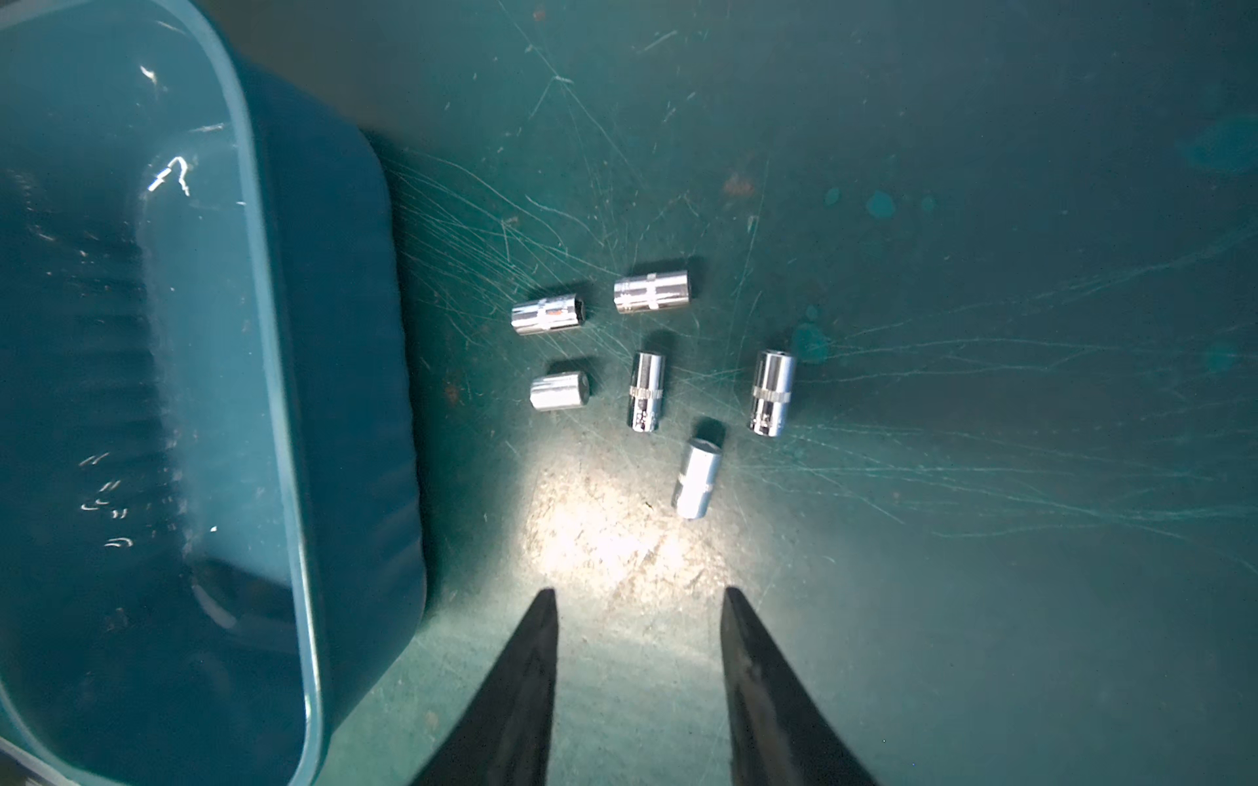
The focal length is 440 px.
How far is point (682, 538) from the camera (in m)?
0.168
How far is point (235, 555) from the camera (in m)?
0.221
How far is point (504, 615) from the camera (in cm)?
19.1
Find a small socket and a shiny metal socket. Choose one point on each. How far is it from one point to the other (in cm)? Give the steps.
Small socket: pixel (648, 364), depth: about 15.5 cm
Shiny metal socket: pixel (775, 367), depth: about 14.4 cm
Offset across the image: about 4.1 cm
Depth offset = 15.5 - 14.4 = 1.1 cm
Straight-line distance = sqrt(offset across the image^2 + depth offset^2) = sqrt(4.1^2 + 1.1^2) = 4.2 cm
